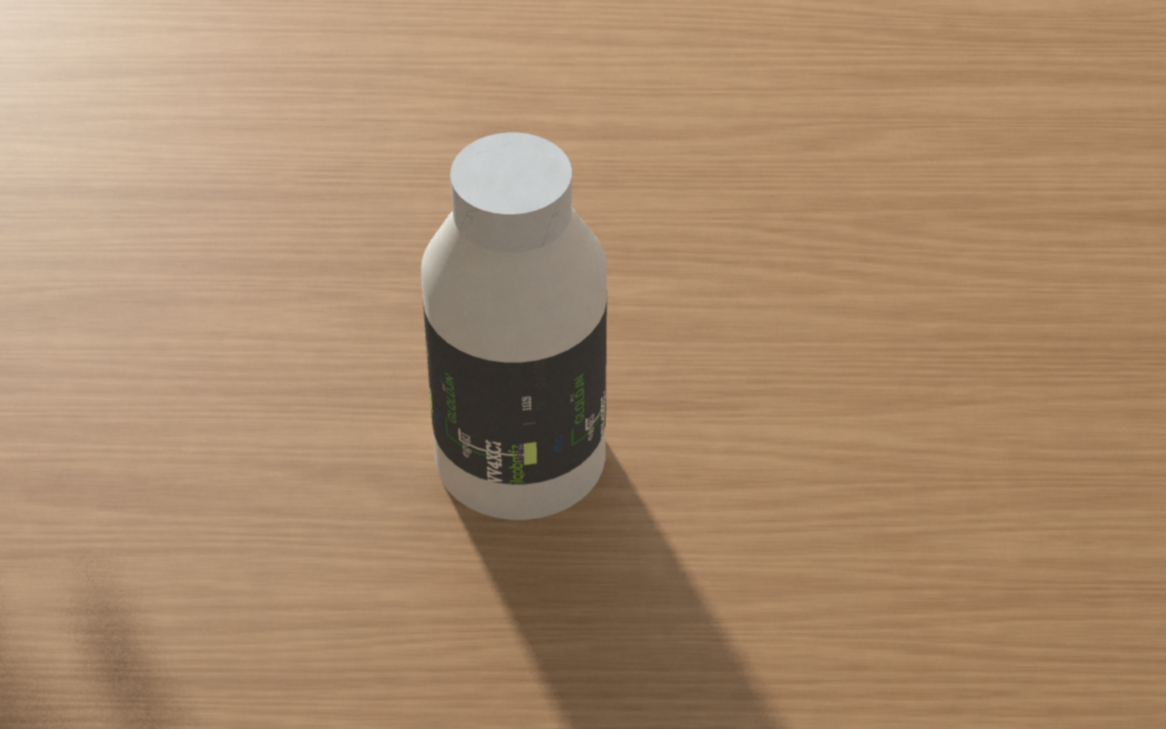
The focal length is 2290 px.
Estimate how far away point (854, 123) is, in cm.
74.0
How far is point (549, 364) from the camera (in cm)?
58.5
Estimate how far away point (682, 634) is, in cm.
60.1
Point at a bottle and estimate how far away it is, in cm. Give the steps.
Pixel: (516, 333)
Edges: (424, 326), (606, 326)
Size in pixels = 606 − 424 = 182 px
Actual size ≈ 4.7 cm
Depth = focal length × actual size ÷ size in pixels = 2290 × 4.7 ÷ 182 = 59.1 cm
